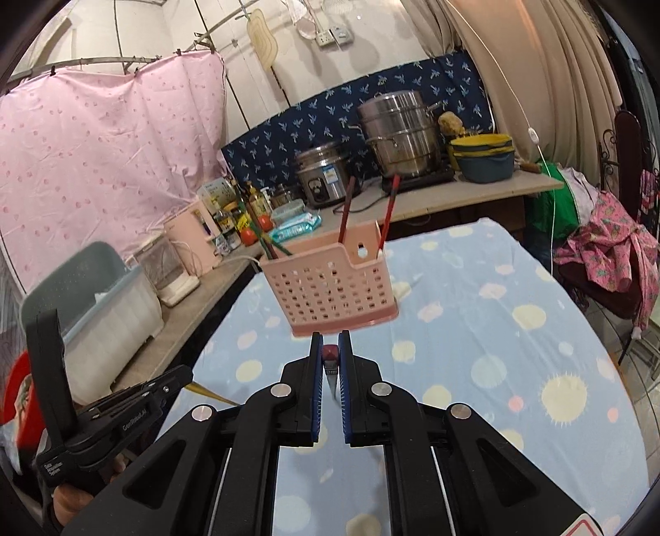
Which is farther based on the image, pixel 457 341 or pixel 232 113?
pixel 232 113

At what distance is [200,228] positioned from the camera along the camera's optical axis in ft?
2.673

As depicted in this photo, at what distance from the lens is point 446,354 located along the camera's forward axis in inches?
11.60

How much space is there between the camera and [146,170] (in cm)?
79.2

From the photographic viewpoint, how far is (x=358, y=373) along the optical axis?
3.50 inches

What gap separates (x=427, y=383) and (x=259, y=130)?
1.385 meters

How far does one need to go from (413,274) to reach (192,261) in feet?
2.397

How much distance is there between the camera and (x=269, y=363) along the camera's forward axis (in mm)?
399

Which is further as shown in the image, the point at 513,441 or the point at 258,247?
the point at 258,247

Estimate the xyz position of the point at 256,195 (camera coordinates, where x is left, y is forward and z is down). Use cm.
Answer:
(38.1, 121.1, -41.2)

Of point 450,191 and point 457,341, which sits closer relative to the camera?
point 457,341

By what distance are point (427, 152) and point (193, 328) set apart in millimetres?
926

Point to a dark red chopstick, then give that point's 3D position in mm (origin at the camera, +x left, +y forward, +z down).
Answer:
[330,353], at (0, 110, 34)

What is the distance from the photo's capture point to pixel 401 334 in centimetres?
35.6

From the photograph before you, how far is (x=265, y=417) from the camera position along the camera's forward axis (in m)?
0.063

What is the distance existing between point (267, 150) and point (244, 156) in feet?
0.496

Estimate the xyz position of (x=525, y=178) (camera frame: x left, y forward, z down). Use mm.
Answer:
(-656, 632, -334)

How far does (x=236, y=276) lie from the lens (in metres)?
0.726
